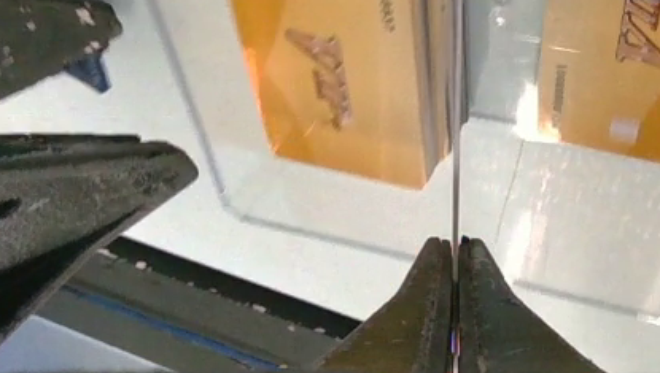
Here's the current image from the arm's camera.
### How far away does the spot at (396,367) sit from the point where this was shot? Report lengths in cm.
7.9 cm

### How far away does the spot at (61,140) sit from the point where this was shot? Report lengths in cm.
14.2 cm

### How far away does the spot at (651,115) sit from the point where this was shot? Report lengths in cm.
19.1 cm

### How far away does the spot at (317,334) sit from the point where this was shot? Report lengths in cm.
37.8 cm

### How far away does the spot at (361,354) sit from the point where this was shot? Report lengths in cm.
8.5 cm

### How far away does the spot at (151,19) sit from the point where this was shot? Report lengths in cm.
27.1 cm

